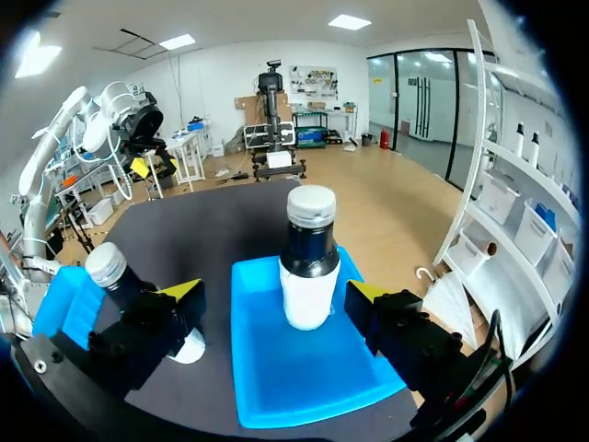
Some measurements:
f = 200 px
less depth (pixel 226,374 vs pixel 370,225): Pixel 226,374
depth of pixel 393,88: 9.6ft
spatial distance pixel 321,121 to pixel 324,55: 5.3ft
